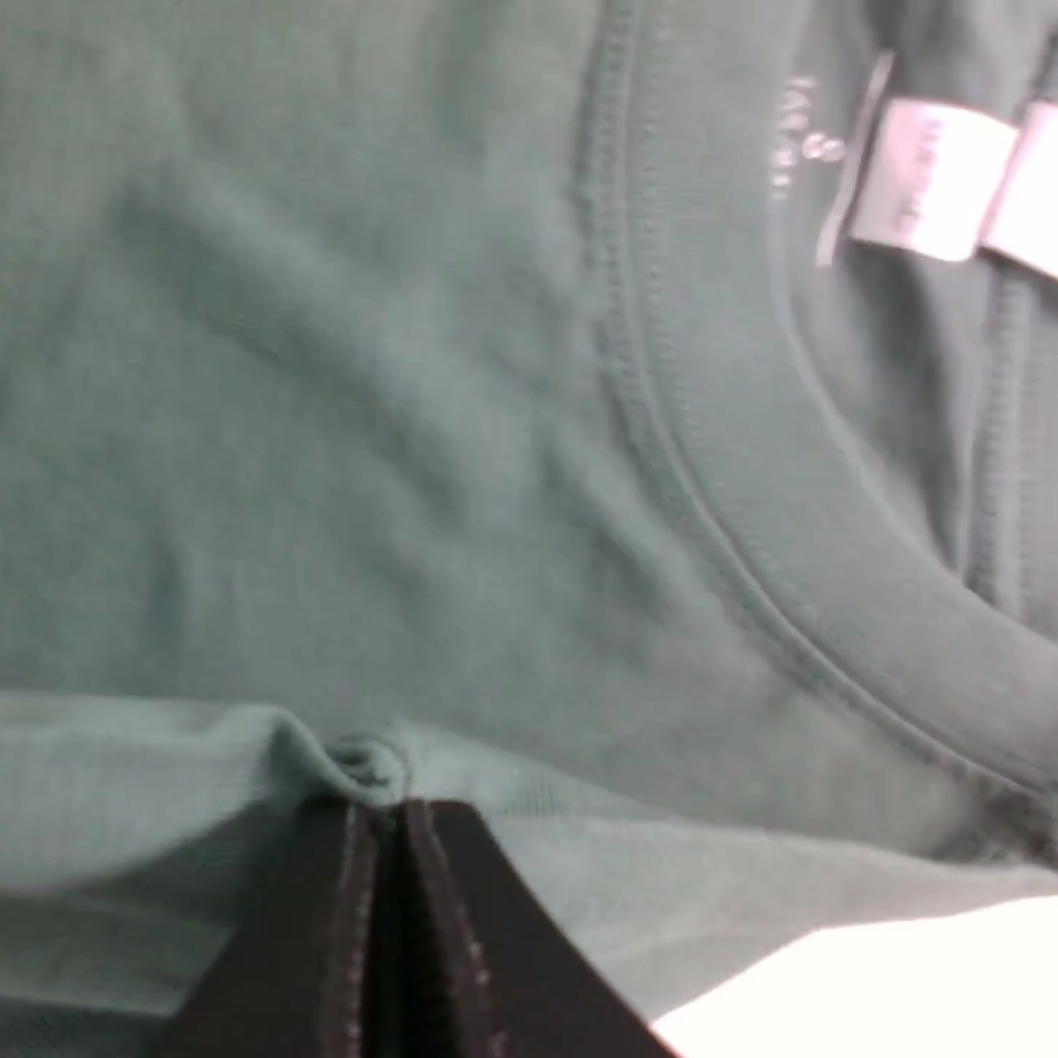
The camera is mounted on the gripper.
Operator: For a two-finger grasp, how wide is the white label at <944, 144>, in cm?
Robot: 1.8 cm
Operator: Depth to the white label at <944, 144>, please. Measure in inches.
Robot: Maybe 7.4 in.
